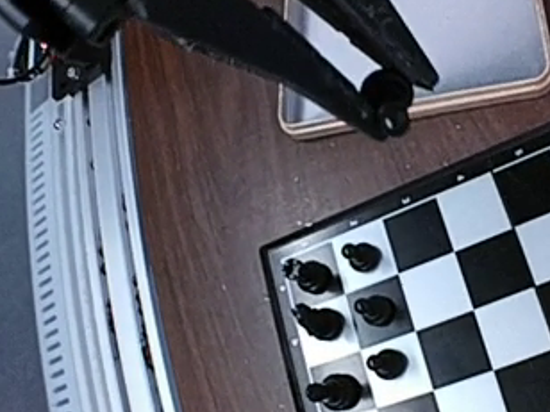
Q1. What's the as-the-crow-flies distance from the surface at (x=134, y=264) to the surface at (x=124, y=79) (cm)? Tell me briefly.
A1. Measured in 3D, the distance from the surface at (x=134, y=264) to the surface at (x=124, y=79) is 16.4 centimeters.

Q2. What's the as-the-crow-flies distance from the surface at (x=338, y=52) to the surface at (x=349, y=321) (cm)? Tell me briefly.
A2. Measured in 3D, the distance from the surface at (x=338, y=52) to the surface at (x=349, y=321) is 17.5 centimeters.

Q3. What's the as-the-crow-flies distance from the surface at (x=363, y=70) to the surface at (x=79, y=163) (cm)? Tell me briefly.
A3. Measured in 3D, the distance from the surface at (x=363, y=70) to the surface at (x=79, y=163) is 25.7 centimeters.

